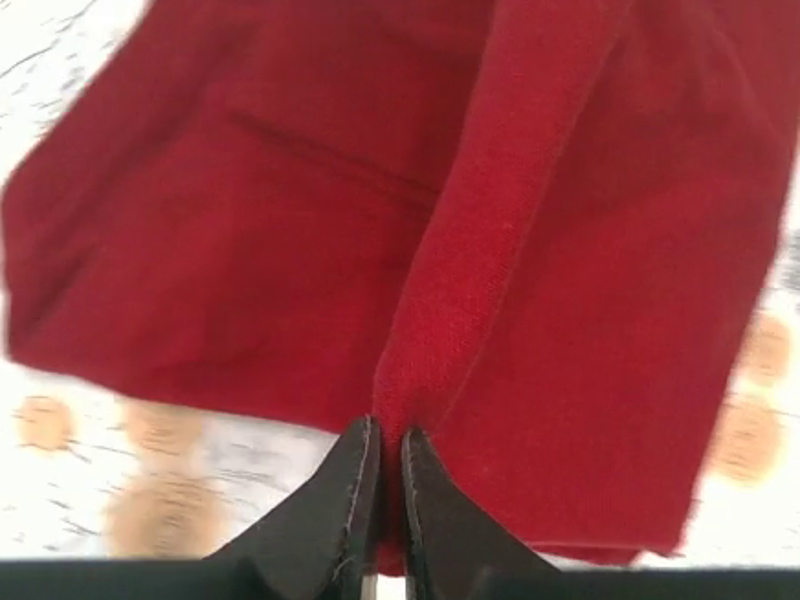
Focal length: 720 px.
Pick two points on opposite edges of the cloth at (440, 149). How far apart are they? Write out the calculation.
Actual size ≈ 26.8 cm
Opposite edges: (125, 44), (771, 259)
Apparent size = √((771 − 125)² + (259 − 44)²) = 681 px
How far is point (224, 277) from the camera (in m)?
0.245
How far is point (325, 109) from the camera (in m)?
0.252
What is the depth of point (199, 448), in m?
0.254
